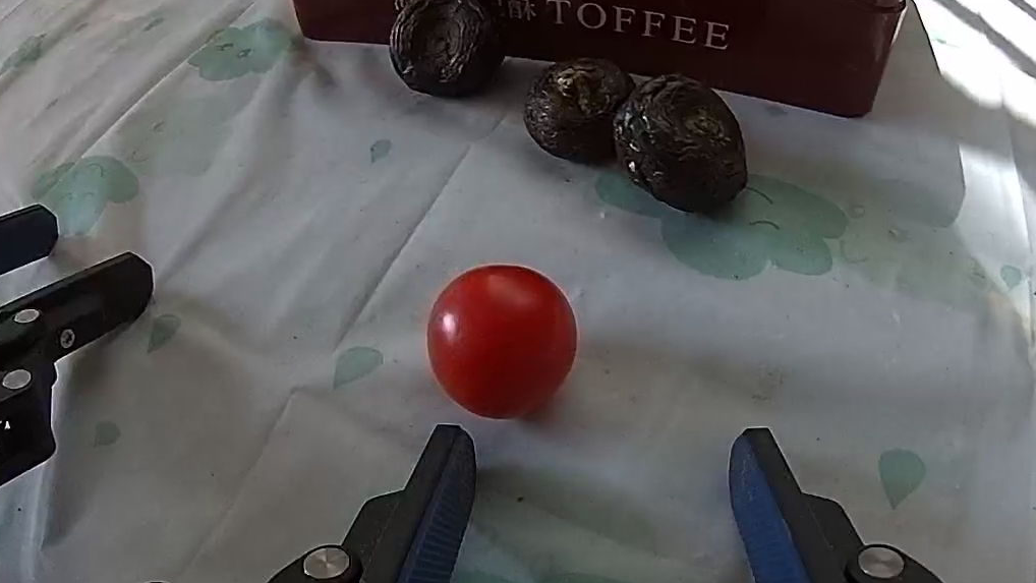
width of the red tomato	1.2in.
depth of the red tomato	4.5in.
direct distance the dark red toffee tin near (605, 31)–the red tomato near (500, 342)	5.0in.
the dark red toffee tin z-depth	7.8in.
